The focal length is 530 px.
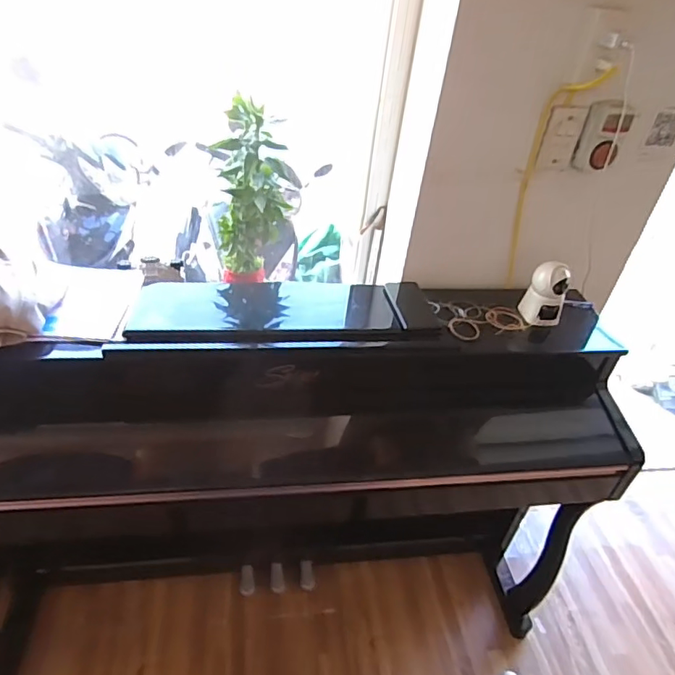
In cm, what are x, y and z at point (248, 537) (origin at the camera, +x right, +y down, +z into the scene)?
(-26.3, 59.1, 157.4)

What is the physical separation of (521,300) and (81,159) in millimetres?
1518

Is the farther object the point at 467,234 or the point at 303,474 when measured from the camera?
the point at 303,474

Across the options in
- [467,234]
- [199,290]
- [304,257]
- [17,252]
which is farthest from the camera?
[304,257]

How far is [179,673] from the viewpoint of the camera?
1367 mm

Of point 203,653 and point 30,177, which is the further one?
point 30,177

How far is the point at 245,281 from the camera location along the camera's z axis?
4.107 ft

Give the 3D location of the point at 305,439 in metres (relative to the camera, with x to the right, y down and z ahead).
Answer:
(-0.140, 0.442, 2.305)

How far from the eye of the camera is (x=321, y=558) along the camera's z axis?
1.599 meters

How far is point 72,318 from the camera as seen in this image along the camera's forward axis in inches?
40.20

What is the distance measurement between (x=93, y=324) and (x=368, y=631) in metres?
1.135

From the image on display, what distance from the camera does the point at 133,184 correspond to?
6.581 feet

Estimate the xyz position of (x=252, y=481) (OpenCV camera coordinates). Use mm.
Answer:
(-304, 516, 1895)

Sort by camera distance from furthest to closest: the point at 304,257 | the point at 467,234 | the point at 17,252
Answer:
the point at 304,257 → the point at 467,234 → the point at 17,252

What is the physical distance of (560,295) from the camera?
3.586 feet

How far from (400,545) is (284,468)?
53.5 cm

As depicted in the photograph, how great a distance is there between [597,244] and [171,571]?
142.9cm

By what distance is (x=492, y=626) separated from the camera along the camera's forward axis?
5.079 ft

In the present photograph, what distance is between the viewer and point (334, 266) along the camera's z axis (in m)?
2.509

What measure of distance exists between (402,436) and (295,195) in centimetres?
96.5

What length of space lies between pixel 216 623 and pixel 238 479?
47.3 centimetres

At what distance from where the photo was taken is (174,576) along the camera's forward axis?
5.078ft

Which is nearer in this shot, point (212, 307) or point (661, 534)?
point (212, 307)
